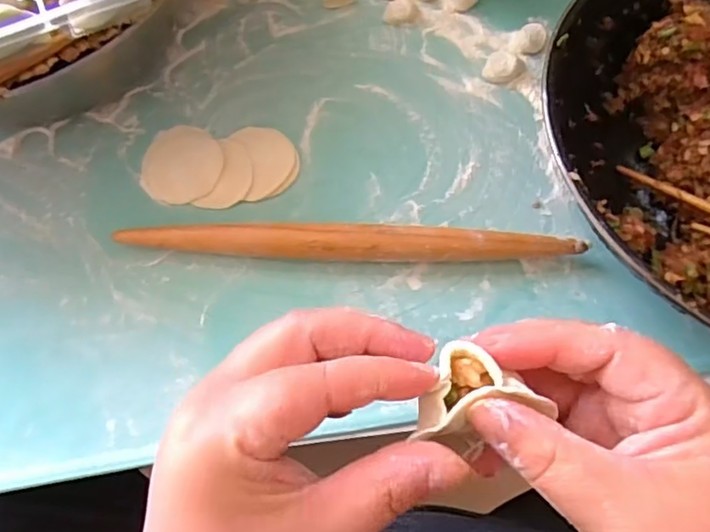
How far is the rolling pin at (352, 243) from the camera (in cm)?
39.3
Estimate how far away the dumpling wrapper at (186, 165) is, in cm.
43.7
